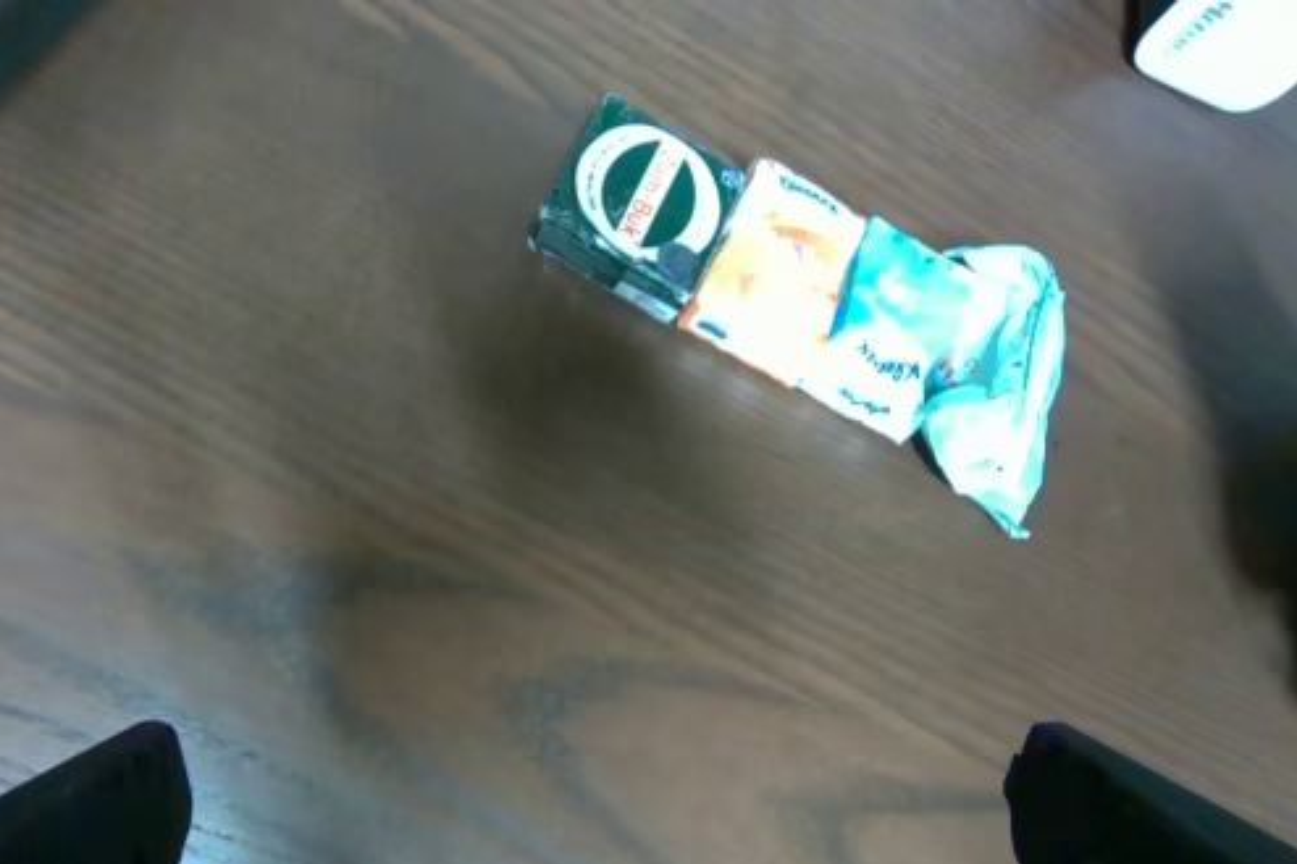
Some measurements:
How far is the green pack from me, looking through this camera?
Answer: about 30.5 cm
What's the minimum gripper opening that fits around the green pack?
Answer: about 6.0 cm
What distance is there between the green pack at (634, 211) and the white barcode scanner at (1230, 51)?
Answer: about 34.6 cm
